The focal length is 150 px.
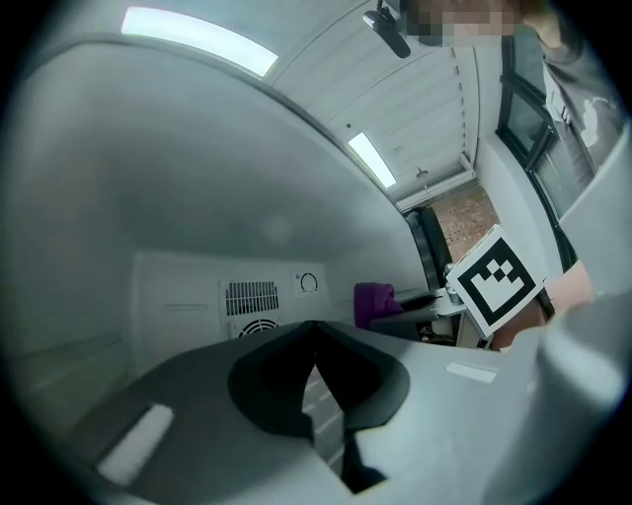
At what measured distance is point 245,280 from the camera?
214 mm

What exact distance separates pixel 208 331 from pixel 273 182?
0.196m

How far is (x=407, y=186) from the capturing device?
259.4cm

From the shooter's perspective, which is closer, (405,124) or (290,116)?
(290,116)

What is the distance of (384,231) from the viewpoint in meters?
0.233

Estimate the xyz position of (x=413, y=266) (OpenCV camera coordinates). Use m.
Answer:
(0.162, 0.028, 0.223)

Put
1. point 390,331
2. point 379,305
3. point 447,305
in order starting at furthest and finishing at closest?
point 379,305
point 390,331
point 447,305

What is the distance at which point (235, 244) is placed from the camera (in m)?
0.180

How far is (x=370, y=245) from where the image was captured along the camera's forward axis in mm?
274

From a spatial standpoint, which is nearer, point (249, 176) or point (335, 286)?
point (249, 176)

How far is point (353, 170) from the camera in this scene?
103mm

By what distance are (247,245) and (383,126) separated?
216.4cm

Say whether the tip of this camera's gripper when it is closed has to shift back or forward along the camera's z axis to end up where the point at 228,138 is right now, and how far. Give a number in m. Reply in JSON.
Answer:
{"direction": "back", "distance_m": 0.051}

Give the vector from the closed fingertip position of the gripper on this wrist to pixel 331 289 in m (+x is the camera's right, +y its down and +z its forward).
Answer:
(0.026, 0.035, 0.217)

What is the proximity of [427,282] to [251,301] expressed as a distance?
285 millimetres

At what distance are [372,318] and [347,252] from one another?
5.76 inches

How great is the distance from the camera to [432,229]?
0.221 metres

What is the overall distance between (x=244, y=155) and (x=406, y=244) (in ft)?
0.849

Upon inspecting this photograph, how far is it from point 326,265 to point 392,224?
0.577 ft

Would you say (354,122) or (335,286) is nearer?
(335,286)

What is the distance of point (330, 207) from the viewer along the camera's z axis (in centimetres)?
14.3

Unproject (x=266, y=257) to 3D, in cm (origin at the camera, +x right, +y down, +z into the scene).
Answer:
(-8.3, 1.3, 24.2)

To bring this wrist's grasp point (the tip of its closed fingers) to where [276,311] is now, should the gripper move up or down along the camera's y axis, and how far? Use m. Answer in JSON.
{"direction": "down", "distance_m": 0.048}

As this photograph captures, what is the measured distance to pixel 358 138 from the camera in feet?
4.283

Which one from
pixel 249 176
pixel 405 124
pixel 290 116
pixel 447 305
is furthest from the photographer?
pixel 405 124

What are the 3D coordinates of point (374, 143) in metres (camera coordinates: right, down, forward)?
(0.786, -1.435, 1.676)

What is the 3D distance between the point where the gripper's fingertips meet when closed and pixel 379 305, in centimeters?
10.2
